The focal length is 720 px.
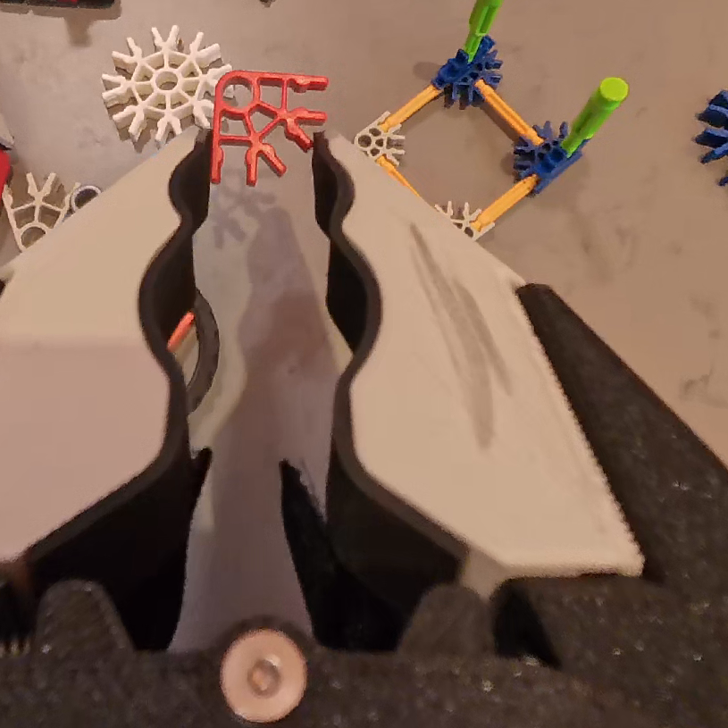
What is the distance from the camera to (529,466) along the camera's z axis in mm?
78

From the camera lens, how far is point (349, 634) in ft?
0.595

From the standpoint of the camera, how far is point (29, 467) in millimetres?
70

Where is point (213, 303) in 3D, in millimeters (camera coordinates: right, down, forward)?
(-41, -17, 188)

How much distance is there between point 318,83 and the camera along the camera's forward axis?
143 mm

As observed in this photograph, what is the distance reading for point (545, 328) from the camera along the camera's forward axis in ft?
0.304

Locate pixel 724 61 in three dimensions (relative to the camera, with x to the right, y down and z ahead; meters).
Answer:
(0.107, -0.093, 0.219)

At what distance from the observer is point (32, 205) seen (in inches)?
7.11

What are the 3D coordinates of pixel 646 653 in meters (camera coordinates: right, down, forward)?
(0.021, 0.021, 0.066)

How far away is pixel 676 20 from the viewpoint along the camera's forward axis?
220 millimetres

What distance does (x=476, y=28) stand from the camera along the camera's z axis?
0.180 metres

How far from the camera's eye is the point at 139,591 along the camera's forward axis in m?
0.175
